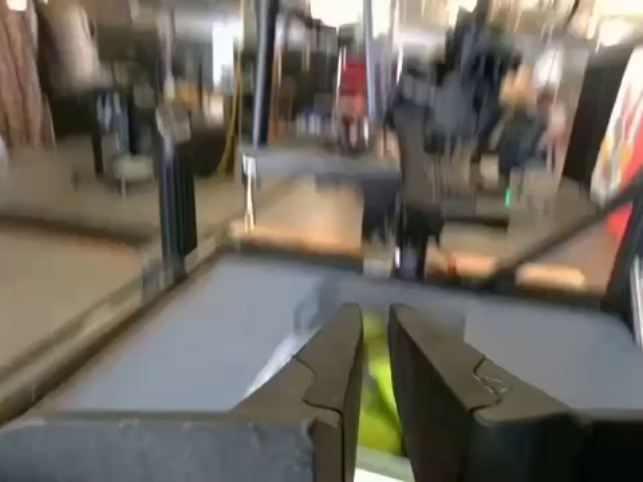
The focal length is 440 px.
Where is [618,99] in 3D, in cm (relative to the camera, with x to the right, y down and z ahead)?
(282.8, -134.7, 401.4)

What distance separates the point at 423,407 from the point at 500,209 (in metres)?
1.153

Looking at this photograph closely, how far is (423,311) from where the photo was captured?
27.42 inches

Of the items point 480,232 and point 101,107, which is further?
point 101,107

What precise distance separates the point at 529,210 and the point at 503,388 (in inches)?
46.56

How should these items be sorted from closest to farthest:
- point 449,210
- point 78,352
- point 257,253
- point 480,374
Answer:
point 480,374 < point 78,352 < point 257,253 < point 449,210

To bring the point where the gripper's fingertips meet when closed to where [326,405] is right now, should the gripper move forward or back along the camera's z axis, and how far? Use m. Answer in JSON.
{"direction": "back", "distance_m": 0.050}

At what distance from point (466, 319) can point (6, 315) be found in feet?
7.853

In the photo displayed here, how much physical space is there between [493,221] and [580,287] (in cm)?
34.5

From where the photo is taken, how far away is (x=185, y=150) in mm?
1547

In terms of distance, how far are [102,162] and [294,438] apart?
475.7 cm

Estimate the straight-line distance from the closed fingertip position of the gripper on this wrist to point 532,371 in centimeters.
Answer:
54.8

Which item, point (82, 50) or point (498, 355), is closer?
point (498, 355)

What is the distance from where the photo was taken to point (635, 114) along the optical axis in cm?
382.7

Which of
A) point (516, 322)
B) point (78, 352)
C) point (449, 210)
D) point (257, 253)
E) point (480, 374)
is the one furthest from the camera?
point (449, 210)

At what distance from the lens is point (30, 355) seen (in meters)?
1.941

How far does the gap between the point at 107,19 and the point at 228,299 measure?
4.264m

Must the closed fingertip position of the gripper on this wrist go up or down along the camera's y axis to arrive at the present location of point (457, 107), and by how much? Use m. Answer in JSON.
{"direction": "up", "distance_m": 0.173}

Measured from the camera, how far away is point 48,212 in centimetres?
359.6

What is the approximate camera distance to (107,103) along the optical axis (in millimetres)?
4094

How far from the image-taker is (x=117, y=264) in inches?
110.97

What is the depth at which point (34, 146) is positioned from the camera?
4330mm

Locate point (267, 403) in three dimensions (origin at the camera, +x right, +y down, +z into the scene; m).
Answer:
(-0.007, 0.023, 0.060)

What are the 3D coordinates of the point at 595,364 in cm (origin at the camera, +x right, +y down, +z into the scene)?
(38.2, 17.3, 58.5)

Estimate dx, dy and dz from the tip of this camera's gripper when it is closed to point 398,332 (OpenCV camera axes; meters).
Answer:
(0.002, -0.001, -0.020)

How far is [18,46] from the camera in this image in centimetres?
394.7

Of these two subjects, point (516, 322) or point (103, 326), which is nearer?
point (103, 326)
